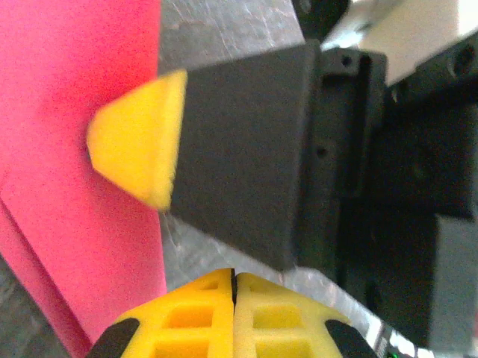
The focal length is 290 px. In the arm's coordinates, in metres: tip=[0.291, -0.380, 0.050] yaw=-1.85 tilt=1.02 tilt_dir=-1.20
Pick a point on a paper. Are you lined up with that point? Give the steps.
Paper: at (67, 224)
Going straight down, the gripper lands at: (169, 273)
Offset right in the image ~ -0.038 m
Offset up in the image ~ 0.021 m
Image right, in the arm's axes = (cos(yaw), sin(yaw)) = (cos(-1.85), sin(-1.85)) = (-0.276, -0.961)
Image up, in the arm's axes = (-sin(yaw), cos(yaw)) = (0.961, -0.276)
Move = offset right * image right + offset up * image up = -0.038 * (-0.276, -0.961) + 0.021 * (0.961, -0.276) = (0.031, 0.031) m
New position = tip + move = (0.291, -0.380) + (0.031, 0.031) = (0.322, -0.349) m
Distance to move = sqrt(0.031**2 + 0.031**2) = 0.044 m
Lined up (within 0.02 m)? 0.044 >= 0.02, so no
